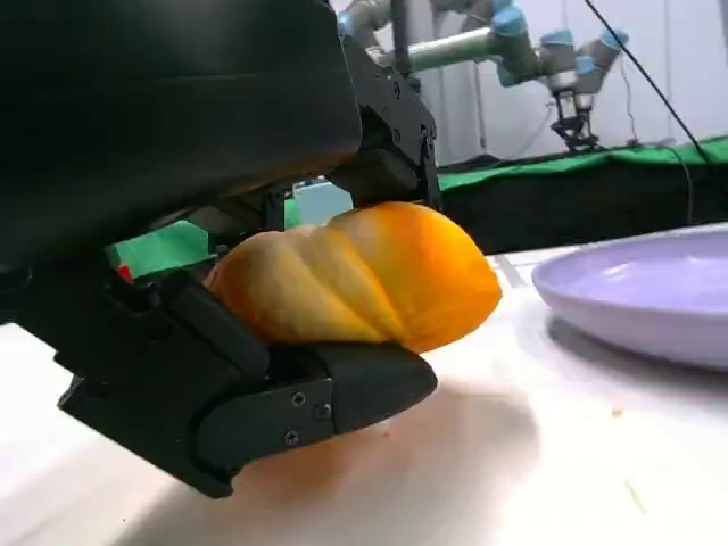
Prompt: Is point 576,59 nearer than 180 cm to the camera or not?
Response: Yes.

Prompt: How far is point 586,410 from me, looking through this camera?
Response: 14.0 cm.

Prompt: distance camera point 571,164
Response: 77.1 cm.

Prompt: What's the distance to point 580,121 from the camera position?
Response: 127.8 cm.

